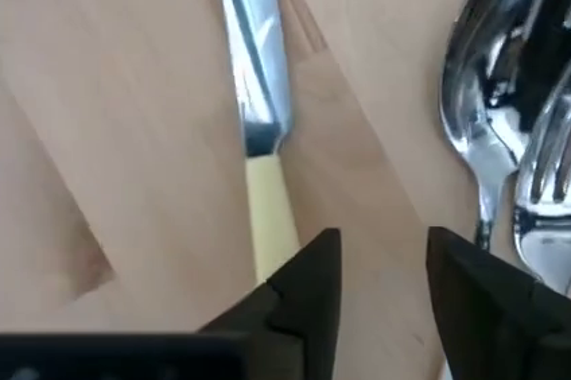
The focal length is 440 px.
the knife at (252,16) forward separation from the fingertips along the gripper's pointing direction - 4 cm.
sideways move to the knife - Left by 4 cm.
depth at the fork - 13 cm.
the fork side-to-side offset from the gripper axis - Right by 5 cm.
